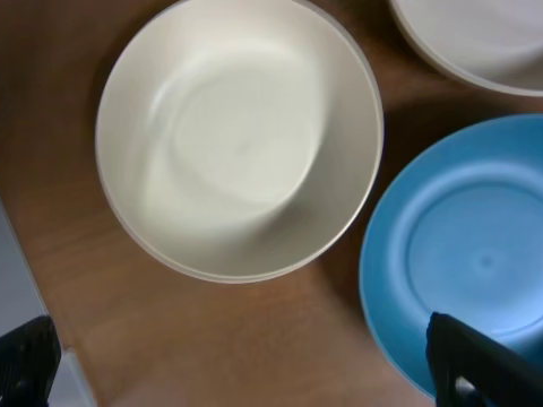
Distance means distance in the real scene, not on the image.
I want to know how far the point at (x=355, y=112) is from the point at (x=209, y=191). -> It's about 13.0 cm.
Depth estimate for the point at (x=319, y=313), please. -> About 30.4 cm from the camera.
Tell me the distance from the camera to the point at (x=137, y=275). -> 31.5 cm from the camera.
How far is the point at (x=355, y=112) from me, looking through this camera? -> Close to 27.5 cm.
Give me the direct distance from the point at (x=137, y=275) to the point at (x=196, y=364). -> I get 9.4 cm.
